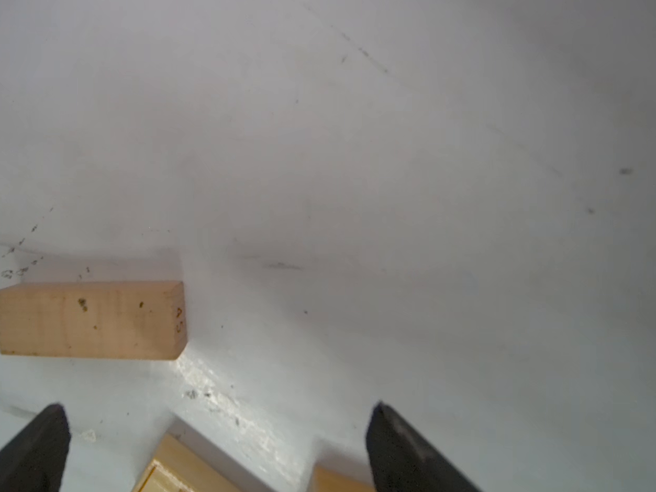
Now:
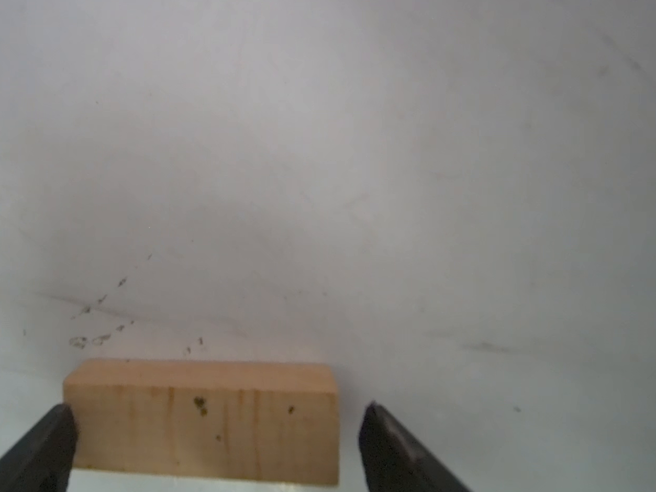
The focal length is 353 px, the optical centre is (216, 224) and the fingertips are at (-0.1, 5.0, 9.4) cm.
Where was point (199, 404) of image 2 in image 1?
[82, 303]
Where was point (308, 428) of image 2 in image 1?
[153, 318]
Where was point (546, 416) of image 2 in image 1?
[326, 315]
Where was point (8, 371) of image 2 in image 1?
out of view
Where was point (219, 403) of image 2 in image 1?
[94, 302]
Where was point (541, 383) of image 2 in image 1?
[320, 290]
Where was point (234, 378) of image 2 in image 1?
[106, 286]
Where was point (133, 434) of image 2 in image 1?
[40, 327]
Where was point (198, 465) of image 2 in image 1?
[83, 348]
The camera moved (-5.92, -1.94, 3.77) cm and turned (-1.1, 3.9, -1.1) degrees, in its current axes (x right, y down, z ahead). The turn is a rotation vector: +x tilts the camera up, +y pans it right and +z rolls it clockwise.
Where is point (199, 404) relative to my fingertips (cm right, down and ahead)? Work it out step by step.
Match in image 1: (82, 303)
Lens distortion: small
Corrected for the turn = (82, 303) rotated by (1.1, -3.9, 1.1) degrees = (53, 295)
Shift in x = 53 - 199 = -146 px
Pixels from centre = 53 - 216 = -163 px
Depth = (focal length * move right - pixels from centre * move ahead) / shift = (353 * (-5.92) - (-163) * 3.77) / (-146) = (-2089.76 - (-614.51)) / (-146) = -1475.25 / (-146) = 10.1 cm
Right of the camera: about -0.5 cm
Down from the camera: about 4.8 cm
Offset = (right, down, depth) - fingertips = (-0.5, 4.8, 10.1) - (-0.1, 5.0, 9.4) = (-0.4, -0.2, 0.7) cm
Is that point where the fingertips would close? maybe
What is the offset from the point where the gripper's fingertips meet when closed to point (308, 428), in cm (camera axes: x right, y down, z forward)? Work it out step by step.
Match in image 1: (153, 318)
Lens distortion: small
Corrected for the turn = (153, 318) rotated by (1.1, -3.9, 1.1) degrees = (126, 311)
Shift in x = 126 - 308 = -182 px
Pixels from centre = 126 - 216 = -90 px
Depth = (focal length * move right - pixels from centre * move ahead) / shift = (353 * (-5.92) - (-90) * 3.77) / (-182) = (-2089.76 - (-339.3)) / (-182) = -1750.46 / (-182) = 9.6 cm
Right of the camera: about 2.5 cm
Down from the camera: about 5.2 cm
Offset = (right, down, depth) - fingertips = (2.5, 5.2, 9.6) - (-0.1, 5.0, 9.4) = (2.6, 0.2, 0.2) cm
Is that point where the fingertips would close? maybe
